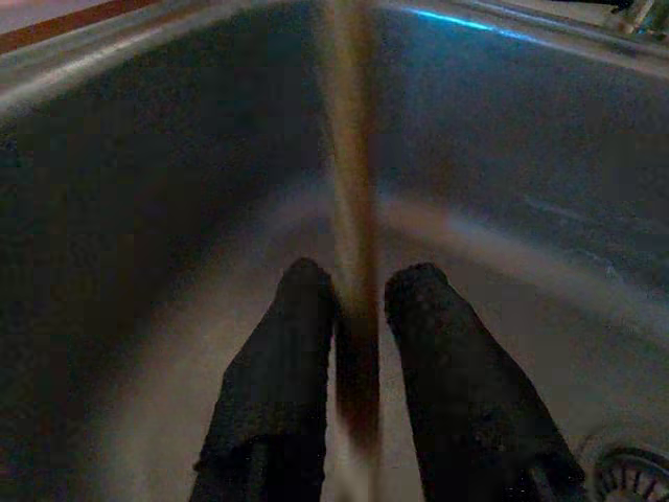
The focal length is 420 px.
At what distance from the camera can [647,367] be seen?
1.060ft

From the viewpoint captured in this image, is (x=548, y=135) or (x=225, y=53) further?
(x=548, y=135)

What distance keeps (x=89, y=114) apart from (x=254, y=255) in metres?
0.166

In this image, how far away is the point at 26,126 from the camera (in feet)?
0.510

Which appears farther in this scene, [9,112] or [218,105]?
[218,105]

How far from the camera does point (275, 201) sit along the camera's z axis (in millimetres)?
337

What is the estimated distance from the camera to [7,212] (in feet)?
0.500

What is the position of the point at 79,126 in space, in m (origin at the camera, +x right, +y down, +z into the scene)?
(-0.107, -0.050, 0.176)

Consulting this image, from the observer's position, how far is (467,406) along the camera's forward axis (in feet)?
0.202

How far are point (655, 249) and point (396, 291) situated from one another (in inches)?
12.68

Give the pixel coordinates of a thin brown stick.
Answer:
(349, 178)

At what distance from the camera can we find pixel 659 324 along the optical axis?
332 mm

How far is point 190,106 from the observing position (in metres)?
0.231

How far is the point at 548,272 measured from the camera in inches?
13.92

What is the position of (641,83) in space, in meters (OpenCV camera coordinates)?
(0.192, -0.102, 0.263)

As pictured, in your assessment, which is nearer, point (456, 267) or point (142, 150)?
point (142, 150)

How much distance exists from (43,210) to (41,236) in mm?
11

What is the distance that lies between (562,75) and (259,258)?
24.8 cm
